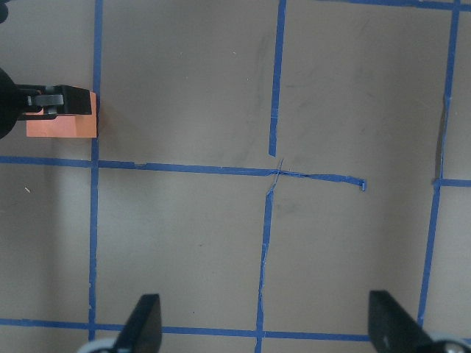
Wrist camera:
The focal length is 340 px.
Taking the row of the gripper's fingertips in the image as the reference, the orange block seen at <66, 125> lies above it.
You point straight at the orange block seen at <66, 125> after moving 22 centimeters to the left and 9 centimeters up.
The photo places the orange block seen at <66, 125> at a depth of 41 centimeters.
